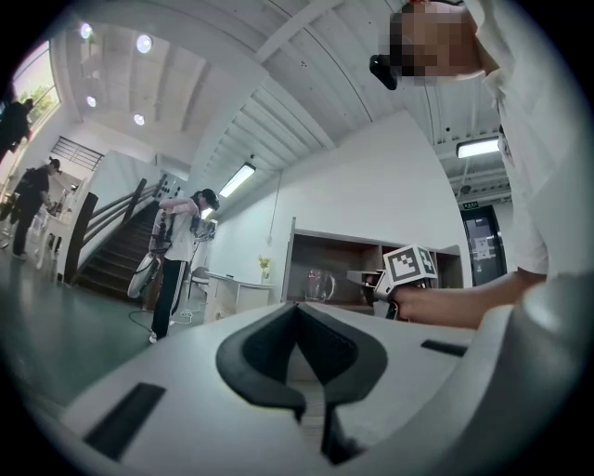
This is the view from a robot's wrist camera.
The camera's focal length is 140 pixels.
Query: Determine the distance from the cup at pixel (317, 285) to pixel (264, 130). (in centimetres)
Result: 201.0 cm.
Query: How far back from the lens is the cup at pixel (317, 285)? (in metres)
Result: 0.518 m.
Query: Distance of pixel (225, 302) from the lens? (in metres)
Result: 1.375 m.
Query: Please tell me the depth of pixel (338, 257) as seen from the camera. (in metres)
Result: 0.541 m.
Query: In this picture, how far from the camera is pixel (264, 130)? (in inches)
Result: 63.4 in.
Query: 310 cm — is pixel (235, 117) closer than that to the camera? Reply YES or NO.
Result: YES.
